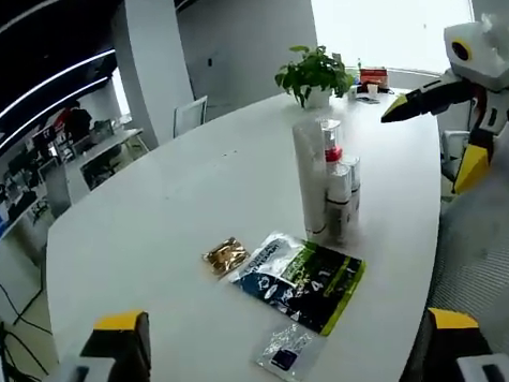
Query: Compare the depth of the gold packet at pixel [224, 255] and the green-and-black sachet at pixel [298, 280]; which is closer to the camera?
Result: The green-and-black sachet
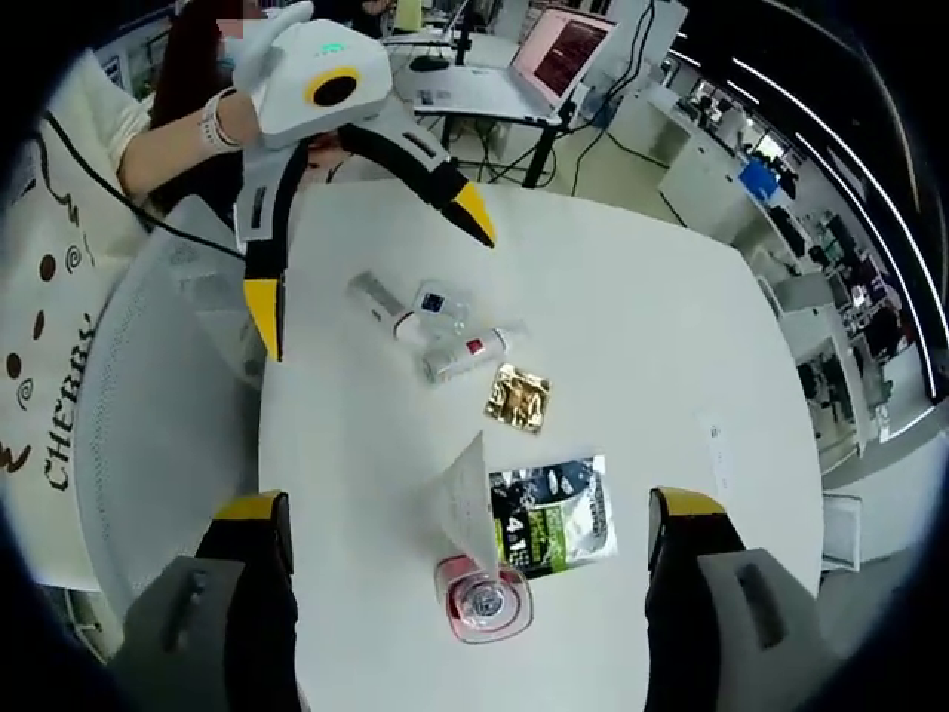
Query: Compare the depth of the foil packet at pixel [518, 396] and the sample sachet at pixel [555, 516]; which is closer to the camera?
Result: The sample sachet
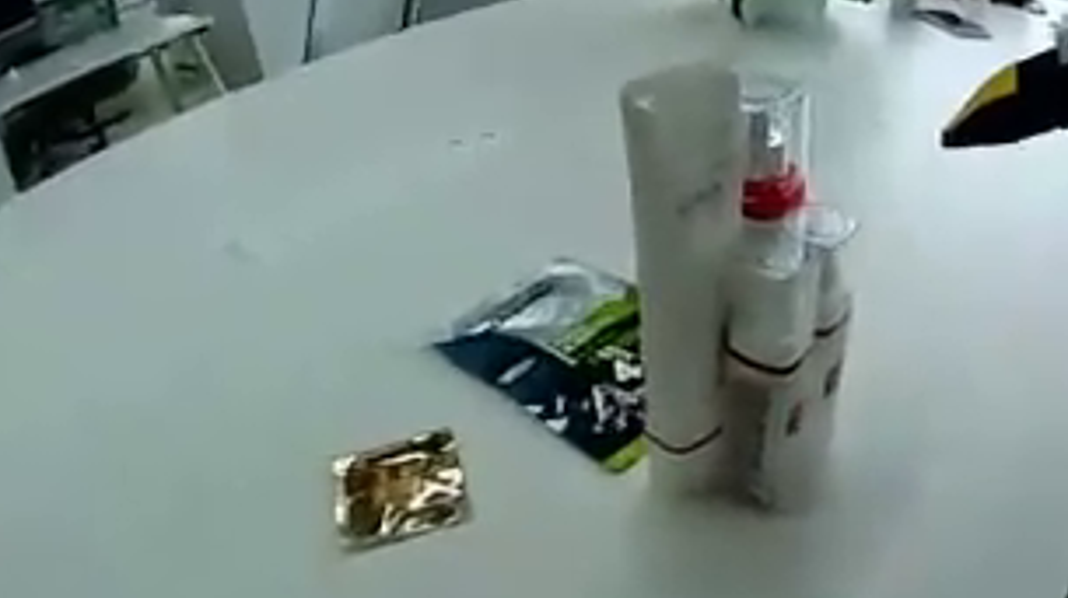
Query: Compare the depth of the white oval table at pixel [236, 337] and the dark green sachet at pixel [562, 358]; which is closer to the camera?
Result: The dark green sachet
